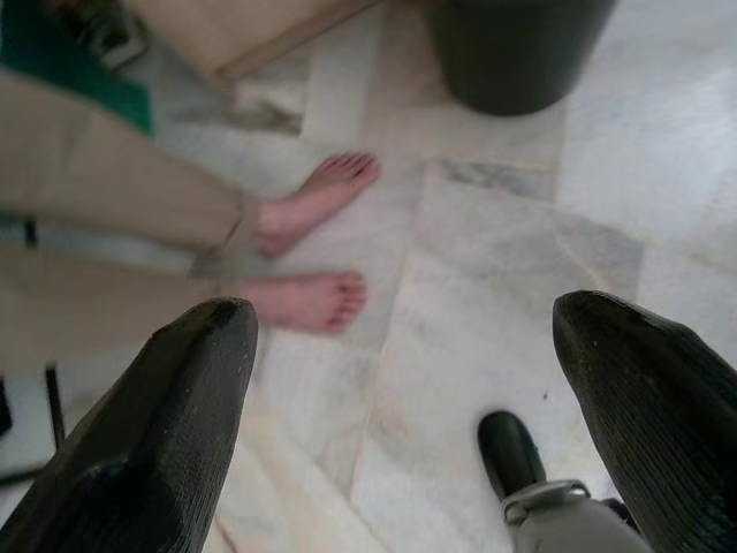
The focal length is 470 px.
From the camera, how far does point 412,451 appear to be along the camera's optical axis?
65.5cm

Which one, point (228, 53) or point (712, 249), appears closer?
point (712, 249)

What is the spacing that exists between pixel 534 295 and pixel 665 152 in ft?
0.886

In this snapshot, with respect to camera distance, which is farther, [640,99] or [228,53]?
[228,53]

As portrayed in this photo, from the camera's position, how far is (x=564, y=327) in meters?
0.097

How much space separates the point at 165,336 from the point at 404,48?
33.38 inches

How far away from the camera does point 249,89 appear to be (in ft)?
2.823

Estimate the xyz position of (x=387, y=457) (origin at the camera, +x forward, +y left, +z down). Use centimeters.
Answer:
(66.2, -2.2, 26.2)

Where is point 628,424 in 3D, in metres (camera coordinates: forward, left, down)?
(0.074, -0.041, 0.024)

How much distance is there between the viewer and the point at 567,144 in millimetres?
685

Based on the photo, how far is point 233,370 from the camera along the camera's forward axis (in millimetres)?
87

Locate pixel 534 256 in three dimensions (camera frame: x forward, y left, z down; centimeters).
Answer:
(66.5, -23.2, -2.4)

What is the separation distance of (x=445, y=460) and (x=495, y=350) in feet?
0.546

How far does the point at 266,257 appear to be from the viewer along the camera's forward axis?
0.770 m

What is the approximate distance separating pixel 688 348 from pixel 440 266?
0.629 metres

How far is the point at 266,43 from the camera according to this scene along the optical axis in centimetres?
78.9

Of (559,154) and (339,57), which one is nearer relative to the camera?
(559,154)

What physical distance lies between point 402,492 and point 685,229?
1.727 ft

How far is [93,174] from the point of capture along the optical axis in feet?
1.480

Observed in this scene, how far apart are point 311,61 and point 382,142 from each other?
0.224 metres

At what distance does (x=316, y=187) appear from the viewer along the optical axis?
2.410ft
